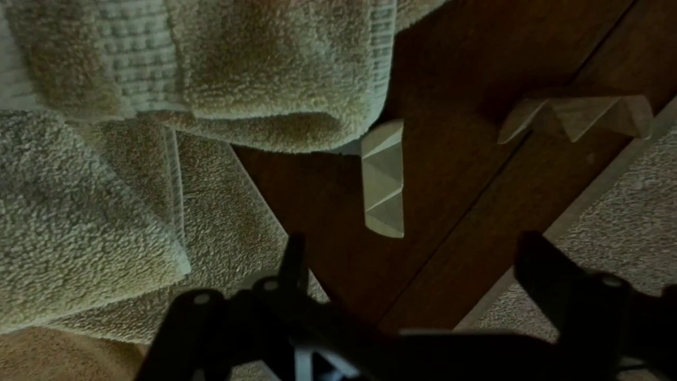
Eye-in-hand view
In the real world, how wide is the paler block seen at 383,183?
23mm.
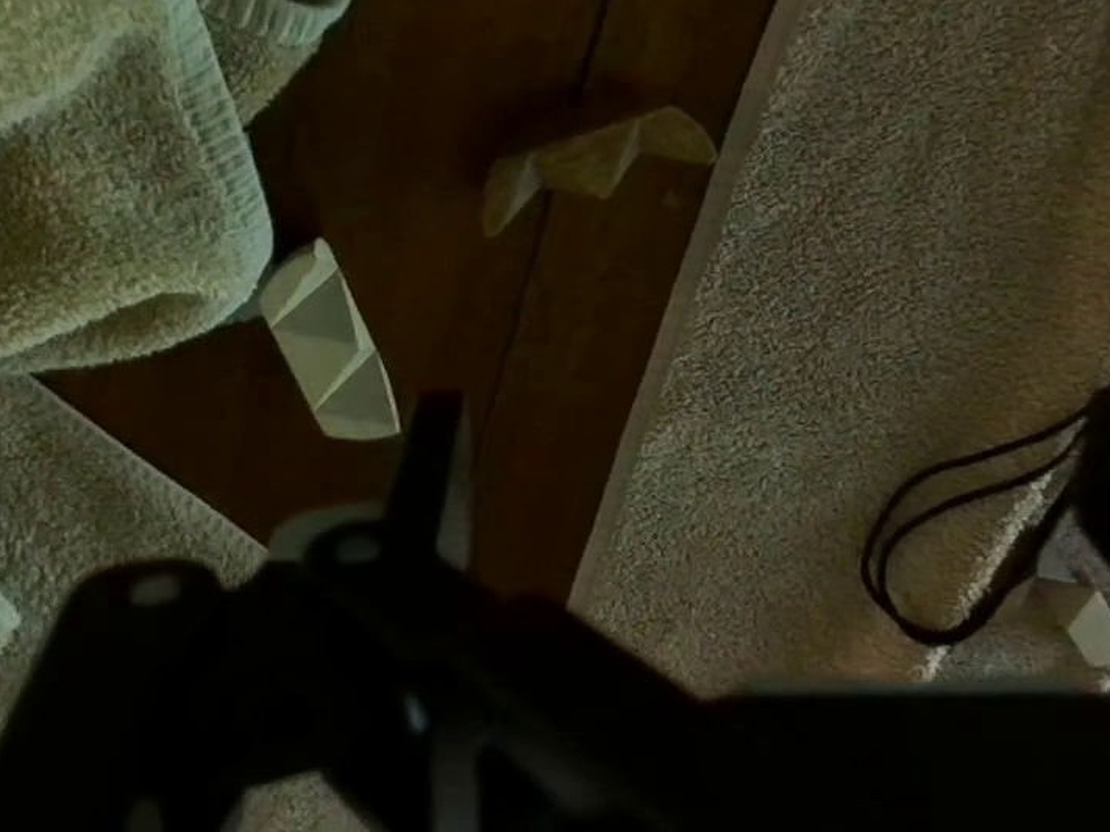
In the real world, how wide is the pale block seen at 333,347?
27mm.
